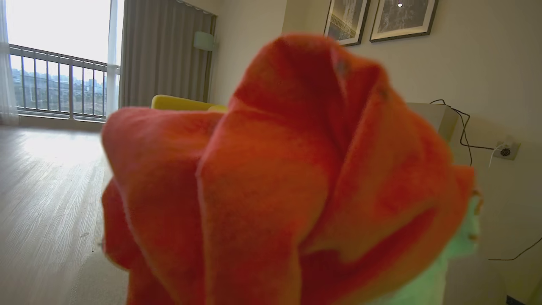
Q: Tell me if the surface at column 497, row 31 is beyond 2000 mm from the camera.
A: nope
Q: Tell me if the surface at column 481, row 138 is beyond 3000 mm from the camera.
A: nope
Q: Tell me if the surface at column 479, row 174 is beyond 800 mm from the camera.
A: yep
Q: Tell me if the surface at column 118, row 18 is beyond 2000 mm from the camera.
A: yep
Q: Tell me if the surface at column 504, row 111 is beyond 510 mm from the camera.
A: yep
Q: Tell me if the surface at column 82, row 109 is beyond 6500 mm from the camera.
A: nope
Q: Any idea how far the surface at column 104, row 273 is from the surface at column 481, row 138, in mm? No need to be exact.
A: 1554 mm
Q: How far is the surface at column 104, row 273 from where the picture was taken, in mm? No need to be exact.
A: 367 mm
